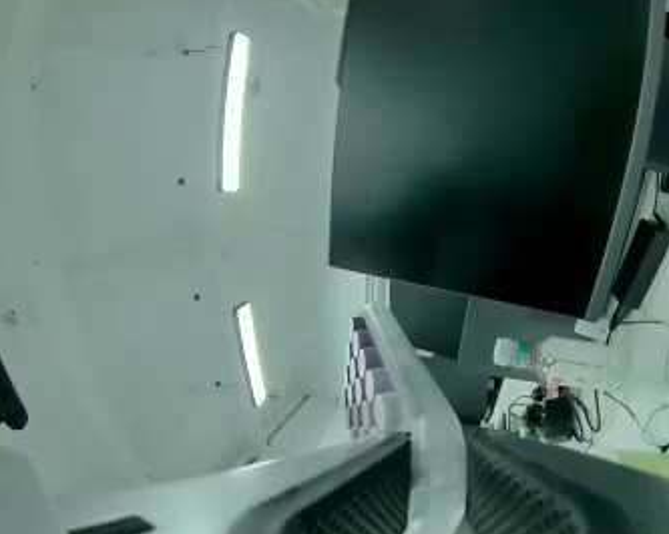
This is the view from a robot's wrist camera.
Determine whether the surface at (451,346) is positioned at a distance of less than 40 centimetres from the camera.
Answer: nope
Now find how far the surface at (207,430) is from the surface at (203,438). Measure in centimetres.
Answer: 10.2 centimetres
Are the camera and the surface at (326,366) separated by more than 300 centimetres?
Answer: yep
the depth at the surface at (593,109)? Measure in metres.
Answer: 0.185 metres
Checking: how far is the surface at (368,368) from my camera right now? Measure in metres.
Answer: 0.144 metres
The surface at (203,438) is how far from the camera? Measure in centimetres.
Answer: 328.5 centimetres
